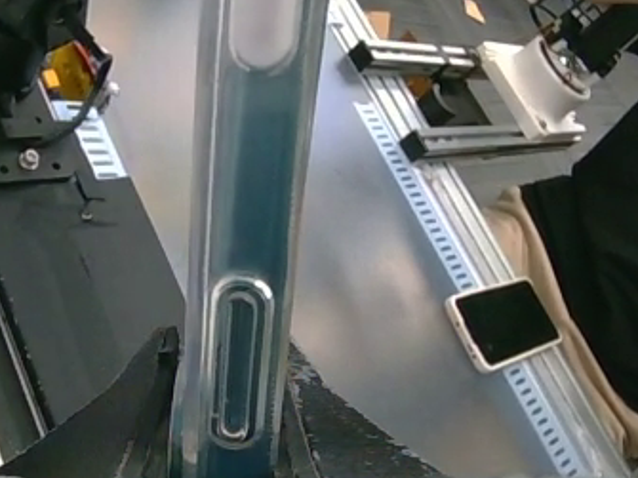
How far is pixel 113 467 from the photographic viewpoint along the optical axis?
0.077 meters

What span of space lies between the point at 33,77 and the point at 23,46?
0.029 meters

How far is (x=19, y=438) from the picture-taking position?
1.305ft

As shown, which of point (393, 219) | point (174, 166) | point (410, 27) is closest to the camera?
point (174, 166)

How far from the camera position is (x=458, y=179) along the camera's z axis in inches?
34.20

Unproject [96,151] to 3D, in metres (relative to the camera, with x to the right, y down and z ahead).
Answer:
(-0.161, -0.064, 0.527)

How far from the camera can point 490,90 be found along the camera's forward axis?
102.9 cm

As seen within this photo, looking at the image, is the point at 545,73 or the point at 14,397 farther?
the point at 545,73

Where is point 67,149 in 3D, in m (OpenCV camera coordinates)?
(-0.174, -0.062, 0.502)

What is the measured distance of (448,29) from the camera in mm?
3018

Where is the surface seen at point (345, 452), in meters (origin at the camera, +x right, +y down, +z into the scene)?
(0.003, 0.024, 0.086)

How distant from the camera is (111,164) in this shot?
531 mm

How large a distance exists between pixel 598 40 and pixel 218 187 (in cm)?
97.6

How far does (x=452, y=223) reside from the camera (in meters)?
0.818

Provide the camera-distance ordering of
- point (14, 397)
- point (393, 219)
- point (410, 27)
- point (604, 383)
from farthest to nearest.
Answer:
point (410, 27) > point (604, 383) > point (393, 219) > point (14, 397)

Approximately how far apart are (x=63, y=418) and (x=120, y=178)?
0.186 meters

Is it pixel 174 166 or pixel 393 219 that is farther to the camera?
pixel 393 219

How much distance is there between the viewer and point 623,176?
0.964m

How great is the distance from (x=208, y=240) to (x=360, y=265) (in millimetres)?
600

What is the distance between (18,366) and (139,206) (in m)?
0.157

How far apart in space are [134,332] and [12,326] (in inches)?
3.20

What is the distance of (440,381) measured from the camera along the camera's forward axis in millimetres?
673

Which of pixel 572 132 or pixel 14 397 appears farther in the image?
pixel 572 132
